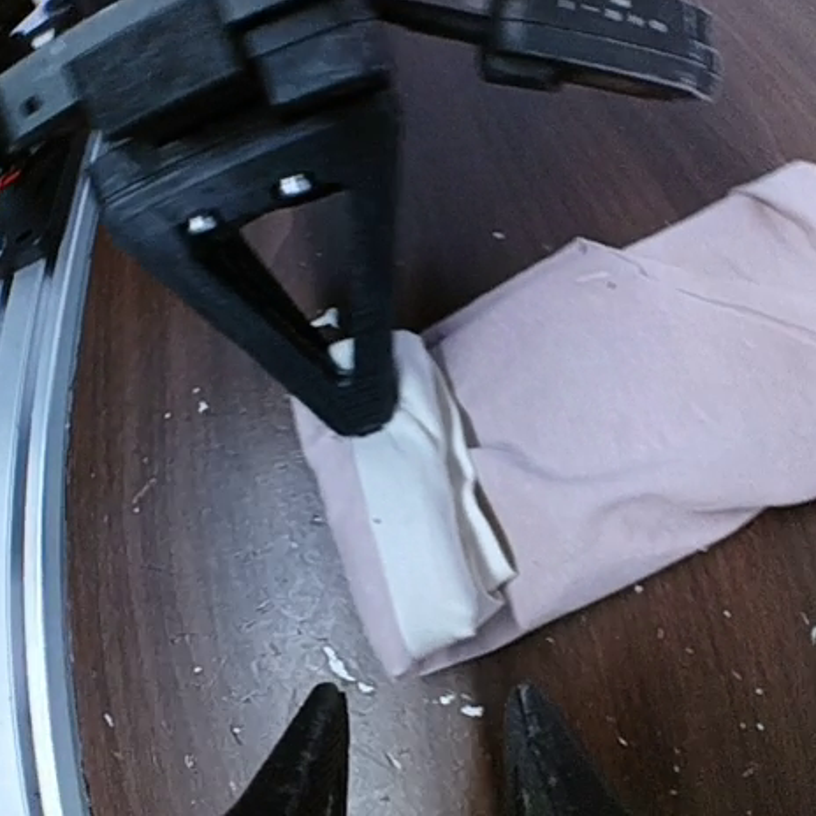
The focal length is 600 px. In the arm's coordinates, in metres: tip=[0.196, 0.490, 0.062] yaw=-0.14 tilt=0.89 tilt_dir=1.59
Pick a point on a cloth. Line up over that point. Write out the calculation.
Cloth: pixel (743, 363)
Going straight down, the gripper lands at: (464, 697)
Offset right in the image ≈ 0.082 m
Offset up in the image ≈ 0.078 m
Image right, in the arm's axes = (cos(yaw), sin(yaw)) = (cos(-0.14), sin(-0.14)) = (0.990, -0.140)
Image up, in the arm's axes = (-sin(yaw), cos(yaw)) = (0.140, 0.990)
Move = offset right · image right + offset up · image up = 0.082 · (0.990, -0.140) + 0.078 · (0.140, 0.990) = (0.092, 0.066) m
Target = tip + move = (0.196, 0.490) + (0.092, 0.066) = (0.288, 0.556) m
Length of the move = √(0.092² + 0.066²) = 0.113 m
Lined up already (within 0.02 m)? 0.113 ≥ 0.02, so no
